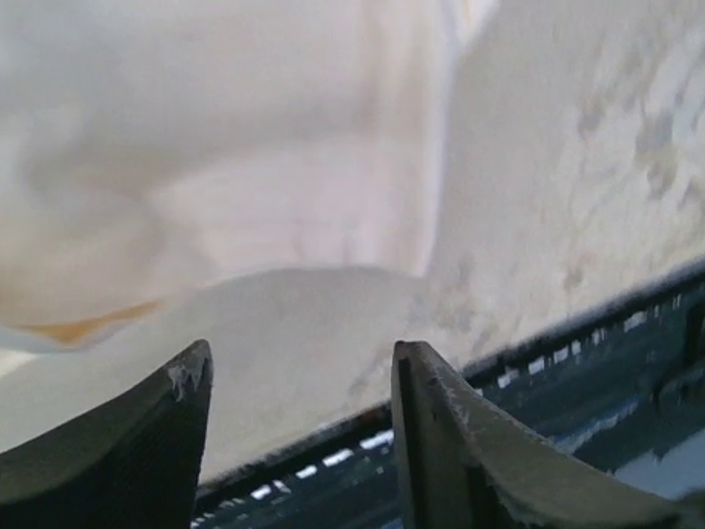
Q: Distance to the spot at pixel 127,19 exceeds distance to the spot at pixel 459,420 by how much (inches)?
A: approximately 2.9 inches
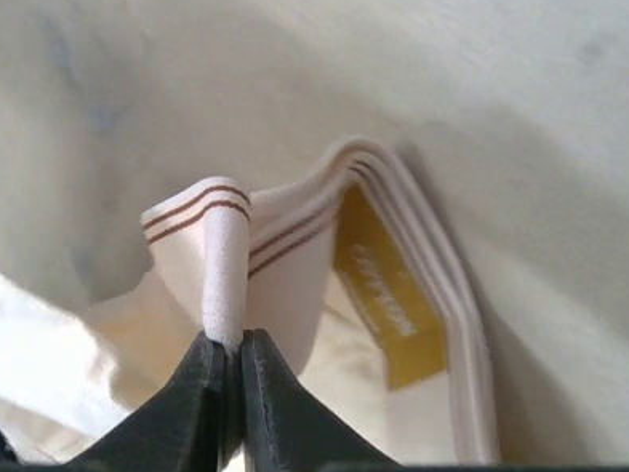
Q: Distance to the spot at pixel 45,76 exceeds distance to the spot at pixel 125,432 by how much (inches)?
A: approximately 8.3 inches
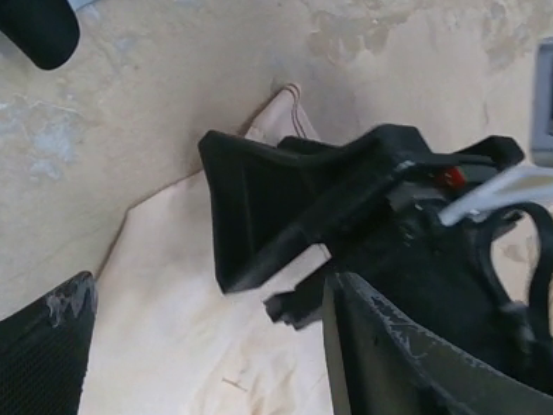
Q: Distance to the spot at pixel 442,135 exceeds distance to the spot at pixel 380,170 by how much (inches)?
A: approximately 8.4 inches
